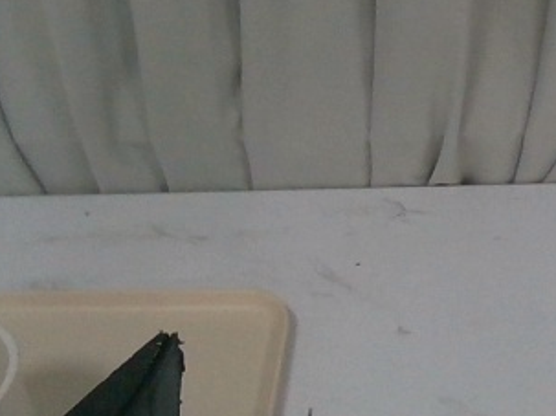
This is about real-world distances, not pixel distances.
Prompt: distance from point column 360, row 217 to point column 173, row 33?
Response: 0.198 meters

Prompt: How far is point column 347, row 107 located from point column 164, row 74?
Response: 0.137 meters

Prompt: Work out how much farther point column 347, row 107 lies from the camera than point column 327, row 361 does.
Response: 0.101 meters

Prompt: Tell me the distance from the viewpoint to point column 360, row 217.
Response: 0.582 meters

